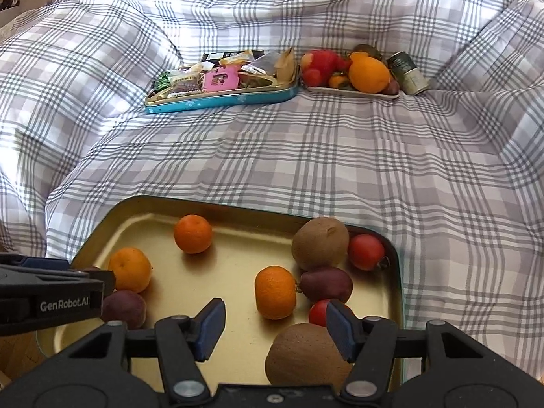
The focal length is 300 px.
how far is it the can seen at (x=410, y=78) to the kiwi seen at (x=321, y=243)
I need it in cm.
47
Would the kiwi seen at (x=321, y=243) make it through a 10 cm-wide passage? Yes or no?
yes
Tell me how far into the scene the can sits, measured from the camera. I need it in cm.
49
